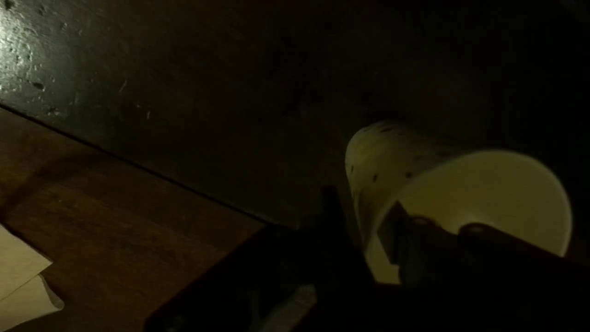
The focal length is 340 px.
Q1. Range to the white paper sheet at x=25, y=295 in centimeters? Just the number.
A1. 26.7

